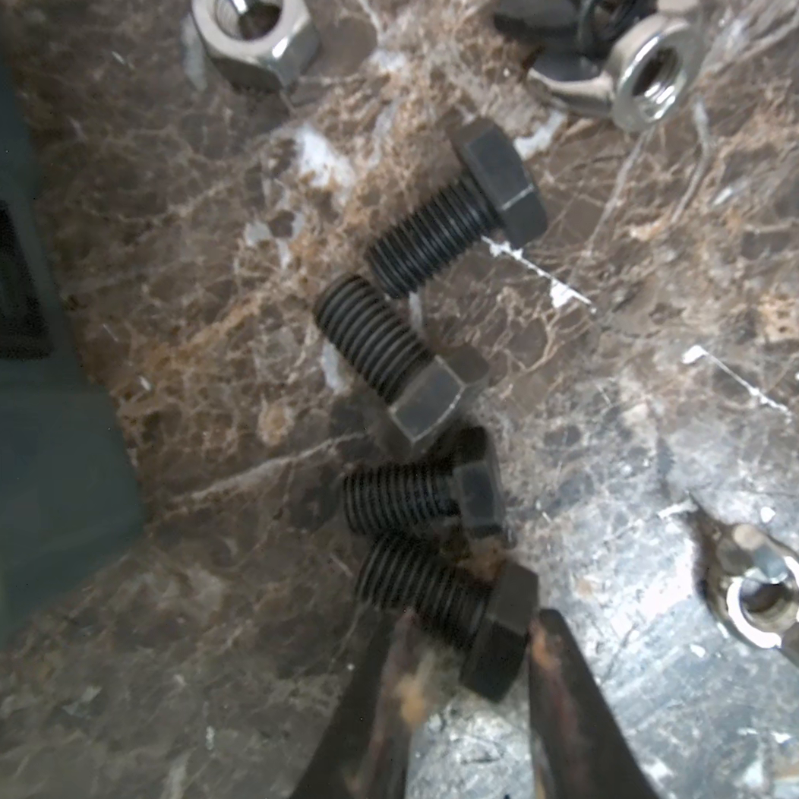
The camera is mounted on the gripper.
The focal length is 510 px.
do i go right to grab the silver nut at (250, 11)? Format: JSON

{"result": false}

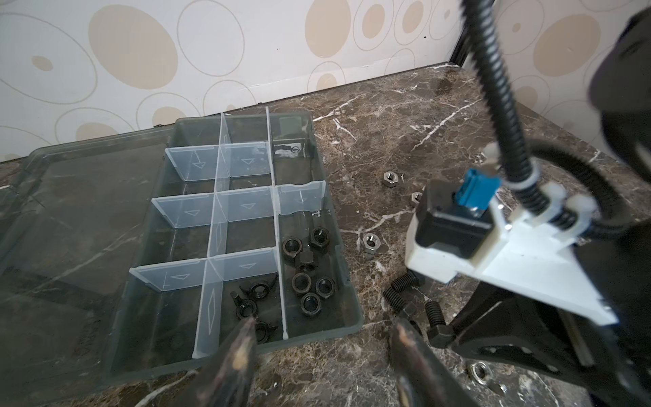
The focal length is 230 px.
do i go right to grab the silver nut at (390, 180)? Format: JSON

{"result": true}

